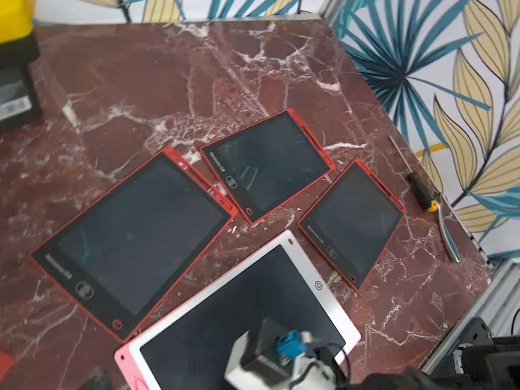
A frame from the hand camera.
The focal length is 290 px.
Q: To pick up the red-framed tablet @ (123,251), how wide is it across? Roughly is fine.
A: Around 0.14 m across.
